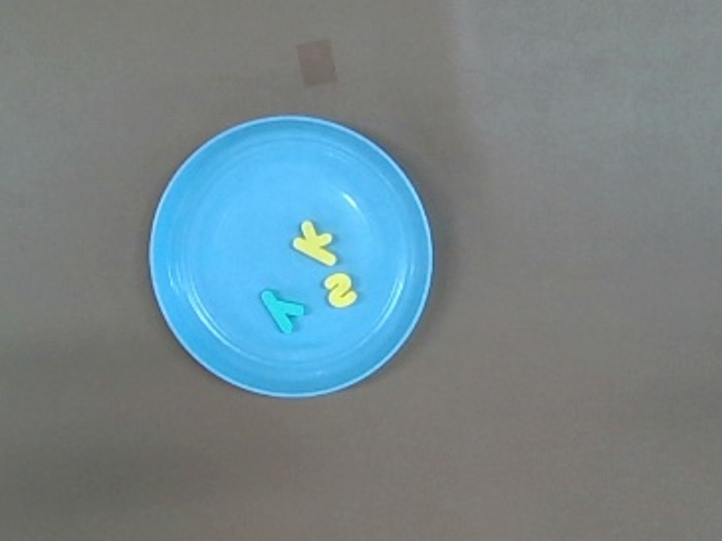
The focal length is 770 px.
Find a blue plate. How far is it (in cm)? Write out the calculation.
Pixel: (235, 284)
Opposite edges: (191, 157), (391, 356)
Size in the image = √((391 - 191)² + (356 - 157)²) = 282 px
Real size ≈ 19.8 cm
Depth = focal length × real size / size in the image = 770 × 19.8 / 282 = 54.1 cm
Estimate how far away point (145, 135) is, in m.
0.55
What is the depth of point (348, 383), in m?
0.55
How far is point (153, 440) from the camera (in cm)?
58.3
